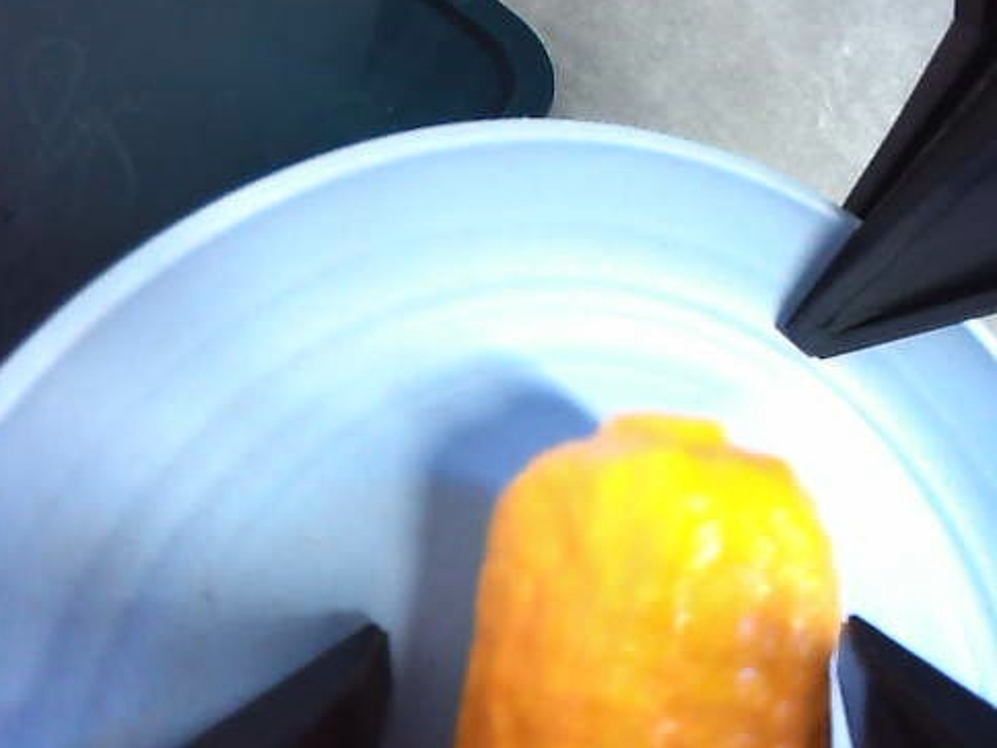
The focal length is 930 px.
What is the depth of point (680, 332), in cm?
15.2
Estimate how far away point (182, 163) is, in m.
0.24
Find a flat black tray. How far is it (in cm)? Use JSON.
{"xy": [151, 93], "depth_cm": 24.2}
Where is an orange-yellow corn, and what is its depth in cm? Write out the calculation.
Pixel: (643, 691)
Edges: (470, 662), (826, 669)
Span in pixels = sqrt((826 - 470)^2 + (669 - 662)^2) = 356 px
True span ≈ 4.2 cm
Distance = focal length * true span / span in pixels = 930 * 4.2 / 356 = 11.0 cm
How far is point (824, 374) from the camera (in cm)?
15.9
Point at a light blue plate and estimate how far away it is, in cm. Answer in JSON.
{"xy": [213, 444], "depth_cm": 11.8}
